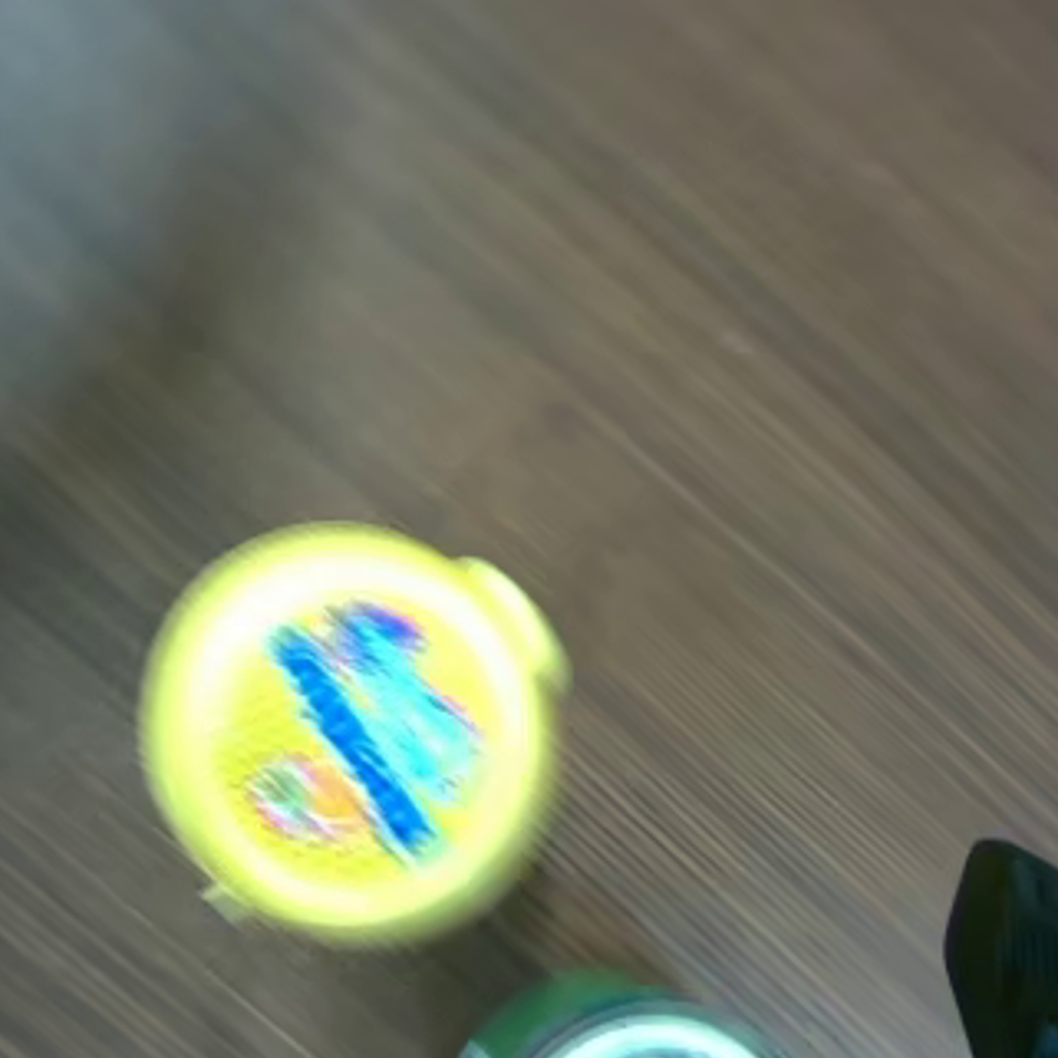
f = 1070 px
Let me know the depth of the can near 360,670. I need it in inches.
About 6 inches from the camera.

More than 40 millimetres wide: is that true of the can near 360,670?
yes

